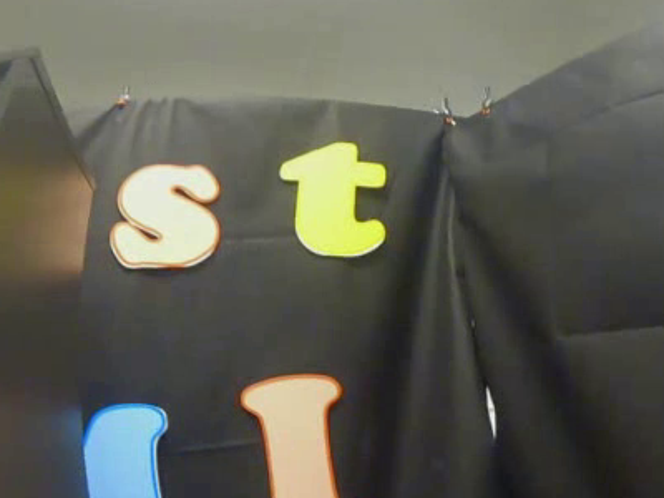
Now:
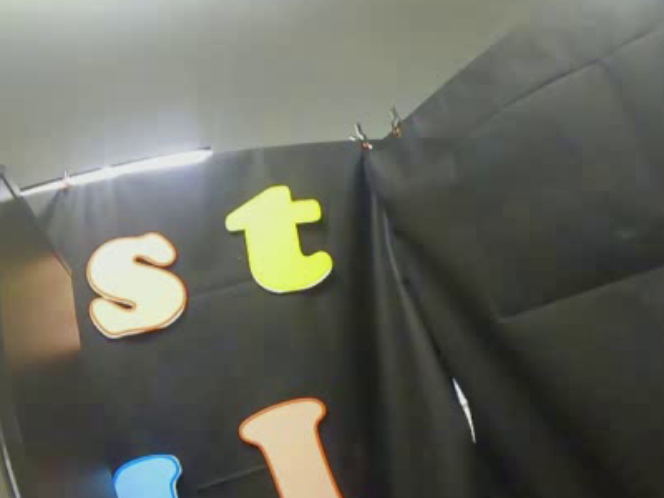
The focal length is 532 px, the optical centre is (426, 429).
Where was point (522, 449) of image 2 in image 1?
[544, 479]
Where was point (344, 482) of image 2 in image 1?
[343, 475]
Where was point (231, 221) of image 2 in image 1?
[287, 169]
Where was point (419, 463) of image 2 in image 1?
[426, 470]
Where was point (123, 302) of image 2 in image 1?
[149, 232]
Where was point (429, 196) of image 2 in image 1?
[508, 186]
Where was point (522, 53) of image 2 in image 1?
[650, 55]
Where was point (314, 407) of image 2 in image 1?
[329, 387]
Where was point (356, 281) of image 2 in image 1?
[406, 260]
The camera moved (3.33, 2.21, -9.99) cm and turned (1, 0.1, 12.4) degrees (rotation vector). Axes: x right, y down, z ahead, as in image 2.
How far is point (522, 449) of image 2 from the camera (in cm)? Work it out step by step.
In image 1: (544, 479)
Lens distortion: too large to triangulate
Depth ≈ 91.2 cm
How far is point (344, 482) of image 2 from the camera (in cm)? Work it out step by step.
In image 1: (343, 475)
Lens distortion: too large to triangulate
Depth ≈ 103.7 cm
